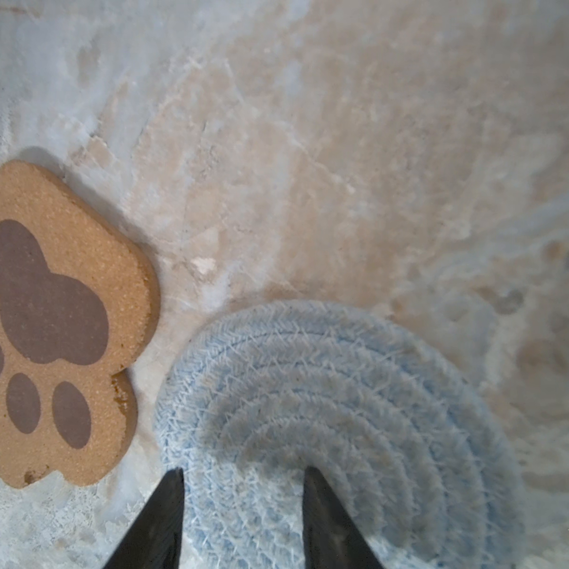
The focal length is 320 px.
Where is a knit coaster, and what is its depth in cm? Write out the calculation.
Pixel: (301, 384)
Endpoints: (156, 433), (503, 435)
Apparent size = √((503 − 156)² + (435 − 433)²) = 347 px
Actual size ≈ 11.0 cm
Distance from the camera = focal length × actual size ÷ apparent size = 320 × 11.0 ÷ 347 = 10.1 cm
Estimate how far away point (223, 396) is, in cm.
11.1
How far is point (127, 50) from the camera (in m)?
0.117
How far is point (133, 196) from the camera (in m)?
0.121
